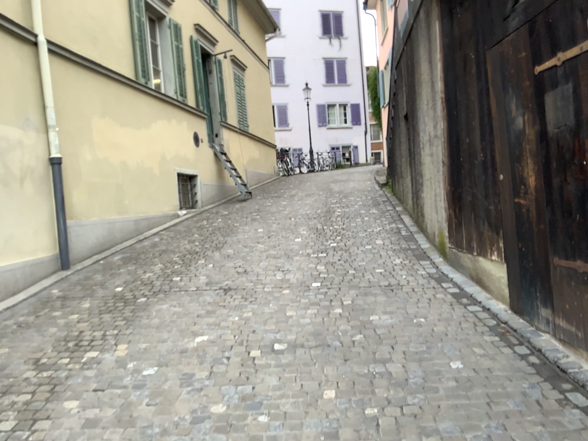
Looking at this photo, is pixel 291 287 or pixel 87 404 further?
pixel 291 287

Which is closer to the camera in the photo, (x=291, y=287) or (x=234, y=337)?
(x=234, y=337)

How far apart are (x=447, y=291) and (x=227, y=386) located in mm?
2410

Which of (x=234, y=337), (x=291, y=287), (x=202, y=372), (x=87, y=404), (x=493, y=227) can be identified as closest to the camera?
(x=87, y=404)

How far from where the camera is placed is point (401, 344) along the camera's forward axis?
3465 mm

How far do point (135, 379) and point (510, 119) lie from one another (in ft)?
10.6

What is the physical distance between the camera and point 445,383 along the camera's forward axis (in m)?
2.90

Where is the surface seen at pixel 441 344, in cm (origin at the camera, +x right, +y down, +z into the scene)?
(108, 88, 344)

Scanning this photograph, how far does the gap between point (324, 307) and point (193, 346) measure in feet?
4.03

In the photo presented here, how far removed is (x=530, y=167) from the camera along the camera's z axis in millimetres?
3408

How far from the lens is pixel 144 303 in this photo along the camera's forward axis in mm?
4711

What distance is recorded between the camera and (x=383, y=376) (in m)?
3.02

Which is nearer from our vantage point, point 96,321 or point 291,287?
point 96,321

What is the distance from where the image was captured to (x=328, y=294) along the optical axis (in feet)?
15.2

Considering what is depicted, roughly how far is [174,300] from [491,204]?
3031 mm

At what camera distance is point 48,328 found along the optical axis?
427 centimetres

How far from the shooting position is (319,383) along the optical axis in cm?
297

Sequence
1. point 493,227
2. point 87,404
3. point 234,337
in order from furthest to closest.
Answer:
point 493,227 → point 234,337 → point 87,404

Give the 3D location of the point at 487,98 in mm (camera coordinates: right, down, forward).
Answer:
(1632, -1005, 3998)

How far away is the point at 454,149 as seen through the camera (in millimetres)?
4895

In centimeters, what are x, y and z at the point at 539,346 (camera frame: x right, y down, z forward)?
(171, 86, 331)

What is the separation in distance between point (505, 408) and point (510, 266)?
1.50 m

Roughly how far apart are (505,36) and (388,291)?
7.73 feet
